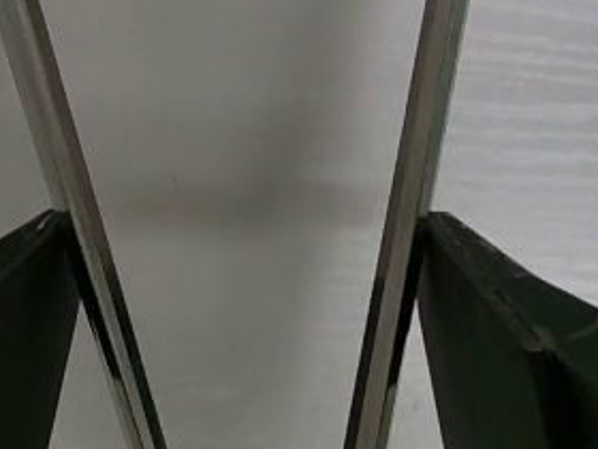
Find the distance between point [280, 257] and point [417, 358]. Use mm.

around 38 mm

Give the depth of point [280, 257] relative to the camera. Use mm.

around 176 mm

distance from camera to point [417, 358], in mm?

around 186 mm

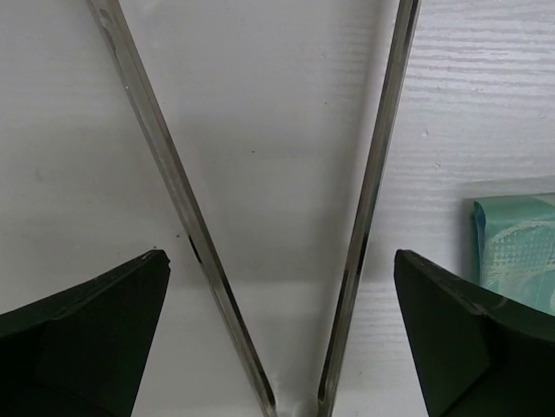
Find the distance between point [0, 337] and point [181, 27]. Use mm.

around 118 mm

Give the depth of point [0, 337] relative to the camera. Use mm.

around 73 mm

distance from camera to point [278, 162], in mm?

around 155 mm

